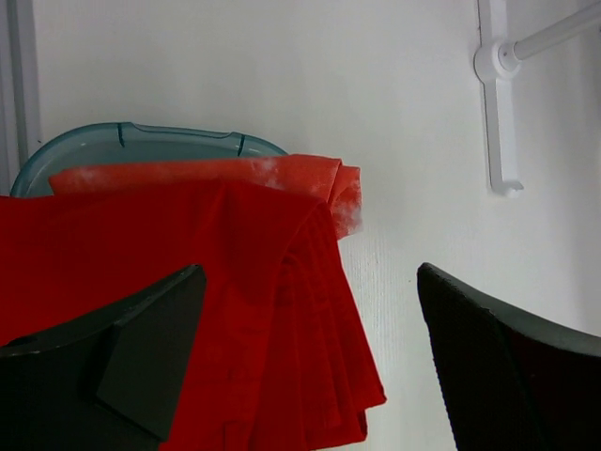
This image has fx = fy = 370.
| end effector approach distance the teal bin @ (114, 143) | 163 mm. |
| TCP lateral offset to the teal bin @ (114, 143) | Left: 160 mm. |
